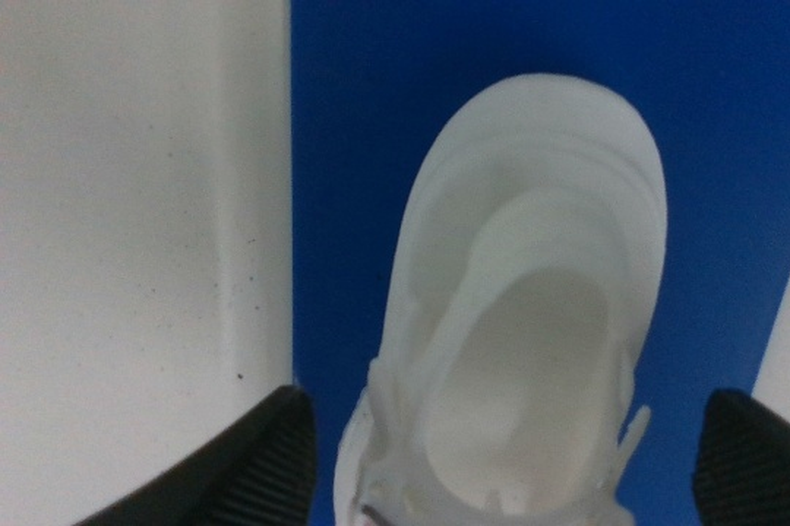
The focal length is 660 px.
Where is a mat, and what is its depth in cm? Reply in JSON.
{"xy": [732, 176], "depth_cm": 12.7}
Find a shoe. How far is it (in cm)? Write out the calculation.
Position in the image: (512, 294)
Edge pixels: (389, 295), (650, 320)
Apparent size = √((650 − 389)² + (320 − 295)²) = 262 px
Real size ≈ 5.5 cm
Distance from the camera = focal length × real size / apparent size = 660 × 5.5 / 262 = 13.9 cm
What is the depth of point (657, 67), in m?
0.121
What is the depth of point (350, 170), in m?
0.132
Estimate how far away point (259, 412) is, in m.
0.104
